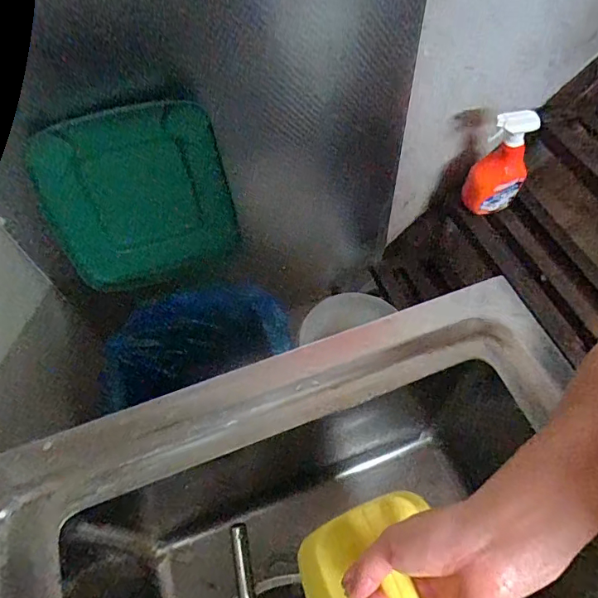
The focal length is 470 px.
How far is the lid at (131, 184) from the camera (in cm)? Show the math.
Endpoints: (45, 219), (223, 169)
Physical size ≈ 33.6 cm
Apparent size = √((223 - 45)² + (219 - 169)²) = 185 px
Distance from the camera = focal length · physical size / apparent size = 470 · 33.6 / 185 = 85.4 cm
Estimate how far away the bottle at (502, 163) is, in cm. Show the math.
Endpoints: (530, 109), (477, 215)
Physical size ≈ 26.1 cm
Apparent size = √((530 - 477)² + (215 - 109)²) = 119 px
Distance from the camera = focal length · physical size / apparent size = 470 · 26.1 / 119 = 103.1 cm
